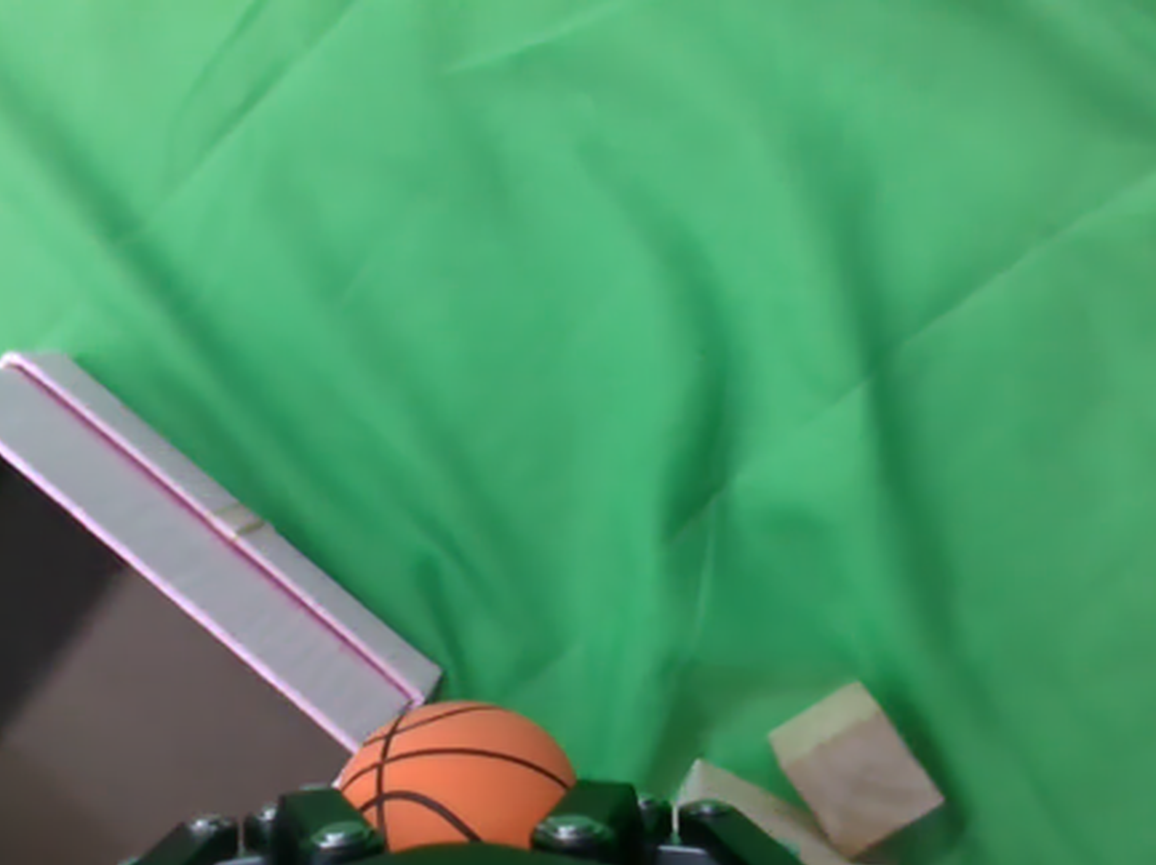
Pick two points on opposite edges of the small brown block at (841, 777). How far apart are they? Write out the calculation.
True size ≈ 3.0 cm
Opposite edges: (807, 801), (900, 739)
Size in pixels = √((900 − 807)² + (801 − 739)²) = 112 px
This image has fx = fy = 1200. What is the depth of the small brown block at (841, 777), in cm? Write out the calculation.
Depth = focal length × true size / size in pixels = 1200 × 3.0 / 112 = 32.1 cm
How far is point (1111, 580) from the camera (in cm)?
33.6
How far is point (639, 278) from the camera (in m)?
0.345
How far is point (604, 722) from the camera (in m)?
0.355
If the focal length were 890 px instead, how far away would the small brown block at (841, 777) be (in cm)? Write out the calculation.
Depth = focal length × true size / size in pixels = 890 × 3.0 / 112 = 23.8 cm
